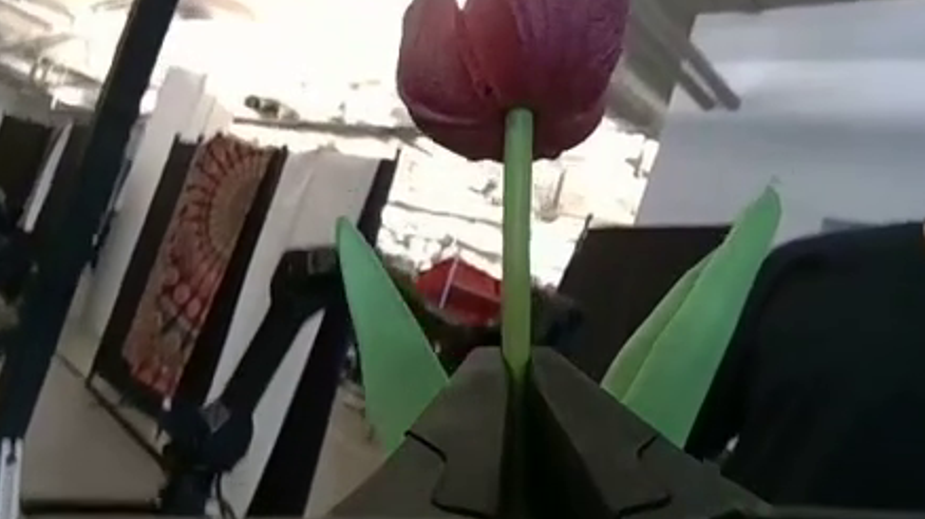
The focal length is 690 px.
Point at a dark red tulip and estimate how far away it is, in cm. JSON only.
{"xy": [518, 51], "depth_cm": 9.6}
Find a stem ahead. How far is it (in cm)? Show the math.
Pixel: (518, 157)
Edges: (515, 382), (518, 108)
Size in the image = √((518 − 515)² + (382 − 108)²) = 274 px
Real size ≈ 4.0 cm
Depth = focal length × real size ÷ size in the image = 690 × 4.0 ÷ 274 = 10.1 cm
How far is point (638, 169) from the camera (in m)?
3.549
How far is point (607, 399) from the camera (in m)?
0.084
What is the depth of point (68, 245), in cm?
74.5
